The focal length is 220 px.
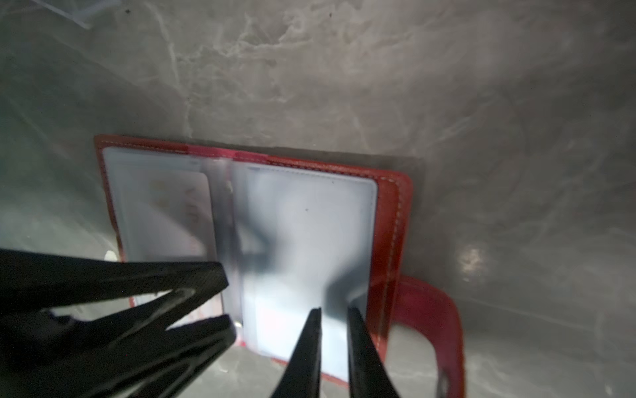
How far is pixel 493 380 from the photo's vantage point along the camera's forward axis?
94 mm

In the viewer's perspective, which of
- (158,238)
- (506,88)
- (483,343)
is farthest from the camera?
(158,238)

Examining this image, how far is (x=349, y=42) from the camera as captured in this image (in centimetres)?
7.6

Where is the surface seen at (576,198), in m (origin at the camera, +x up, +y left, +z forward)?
(-0.002, -0.077, 0.070)

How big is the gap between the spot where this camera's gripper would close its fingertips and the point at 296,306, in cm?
1.9

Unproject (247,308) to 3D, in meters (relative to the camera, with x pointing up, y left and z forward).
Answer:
(-0.056, 0.043, 0.114)

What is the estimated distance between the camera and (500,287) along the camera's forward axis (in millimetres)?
83

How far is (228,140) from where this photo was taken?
0.326 feet

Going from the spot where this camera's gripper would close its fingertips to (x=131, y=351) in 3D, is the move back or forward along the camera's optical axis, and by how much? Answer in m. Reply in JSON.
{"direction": "back", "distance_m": 0.028}

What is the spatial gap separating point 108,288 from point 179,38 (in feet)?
0.31

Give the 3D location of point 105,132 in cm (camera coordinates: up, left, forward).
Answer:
(3.0, 12.1, 12.0)

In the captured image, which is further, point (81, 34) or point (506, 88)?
point (81, 34)

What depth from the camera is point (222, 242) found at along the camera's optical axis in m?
0.11

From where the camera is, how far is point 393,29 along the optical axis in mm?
72

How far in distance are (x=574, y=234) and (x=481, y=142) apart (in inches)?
1.63

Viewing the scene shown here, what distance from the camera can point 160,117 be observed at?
0.350ft

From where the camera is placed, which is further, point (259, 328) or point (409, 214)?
point (259, 328)

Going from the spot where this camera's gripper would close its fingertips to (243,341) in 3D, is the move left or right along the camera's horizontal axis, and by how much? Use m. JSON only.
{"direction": "left", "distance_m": 0.032}

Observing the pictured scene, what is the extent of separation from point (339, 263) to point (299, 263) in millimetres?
18

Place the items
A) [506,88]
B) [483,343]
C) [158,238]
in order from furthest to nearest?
[158,238], [483,343], [506,88]

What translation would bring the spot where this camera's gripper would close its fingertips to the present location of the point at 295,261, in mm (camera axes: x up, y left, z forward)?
(22, 14, 5)

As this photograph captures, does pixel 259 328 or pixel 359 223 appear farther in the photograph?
pixel 259 328

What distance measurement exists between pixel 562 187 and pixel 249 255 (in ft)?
0.39

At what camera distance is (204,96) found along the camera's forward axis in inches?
3.82

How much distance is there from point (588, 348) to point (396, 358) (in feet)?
0.24

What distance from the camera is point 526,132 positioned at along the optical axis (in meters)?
0.07

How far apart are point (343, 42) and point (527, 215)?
0.08 meters
